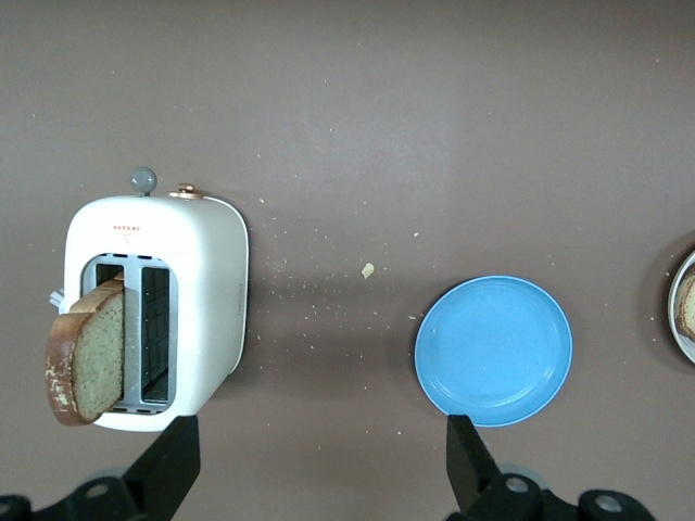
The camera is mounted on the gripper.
Would the white toaster survive a crop that discards everything to the right of the gripper?
=> yes
If the blue plate at pixel 494,350 slid sideways at a constant speed, which way, left or right, would get it out of the photo later?
=> left
In a sideways sweep starting at the far right edge of the camera view, does the gripper line up with the white toaster after or before its current spot?
=> after
